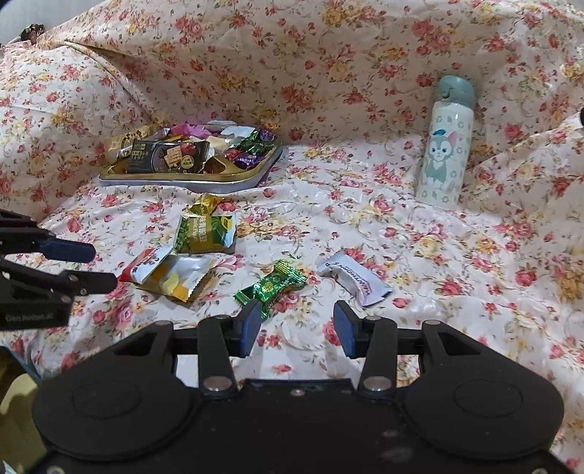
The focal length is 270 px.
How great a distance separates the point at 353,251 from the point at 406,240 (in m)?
0.066

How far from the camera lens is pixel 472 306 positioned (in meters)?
0.199

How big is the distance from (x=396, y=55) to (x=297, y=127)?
0.739ft

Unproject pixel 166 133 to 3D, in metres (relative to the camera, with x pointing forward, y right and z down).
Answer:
(0.440, -0.249, -0.196)

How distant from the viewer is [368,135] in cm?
44.0

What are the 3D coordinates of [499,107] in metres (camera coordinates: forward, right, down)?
(0.280, 0.287, -0.189)

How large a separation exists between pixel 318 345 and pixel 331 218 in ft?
0.530

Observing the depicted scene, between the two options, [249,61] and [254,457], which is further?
[249,61]

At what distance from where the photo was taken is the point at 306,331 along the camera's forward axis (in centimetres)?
20.2

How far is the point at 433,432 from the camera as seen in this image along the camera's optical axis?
0.123 ft

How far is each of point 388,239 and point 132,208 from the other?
34.1 centimetres

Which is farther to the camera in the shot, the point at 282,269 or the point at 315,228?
the point at 315,228

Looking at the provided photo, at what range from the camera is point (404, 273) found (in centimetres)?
24.9

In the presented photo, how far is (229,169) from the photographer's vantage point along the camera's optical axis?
1.121ft

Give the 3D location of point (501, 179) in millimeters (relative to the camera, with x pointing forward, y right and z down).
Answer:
(292, 276, -81)

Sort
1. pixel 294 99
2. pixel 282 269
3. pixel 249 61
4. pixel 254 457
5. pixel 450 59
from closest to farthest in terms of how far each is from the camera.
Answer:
pixel 254 457 < pixel 282 269 < pixel 450 59 < pixel 249 61 < pixel 294 99

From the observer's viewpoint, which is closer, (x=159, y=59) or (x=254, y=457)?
(x=254, y=457)

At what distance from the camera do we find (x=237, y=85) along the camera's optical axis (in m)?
0.421

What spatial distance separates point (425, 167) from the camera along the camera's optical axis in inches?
13.74

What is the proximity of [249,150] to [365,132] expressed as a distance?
8.04 inches

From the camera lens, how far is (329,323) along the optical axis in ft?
0.683

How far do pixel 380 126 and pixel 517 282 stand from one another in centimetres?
32.7

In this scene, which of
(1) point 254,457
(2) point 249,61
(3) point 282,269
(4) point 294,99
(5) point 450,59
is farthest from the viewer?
(4) point 294,99
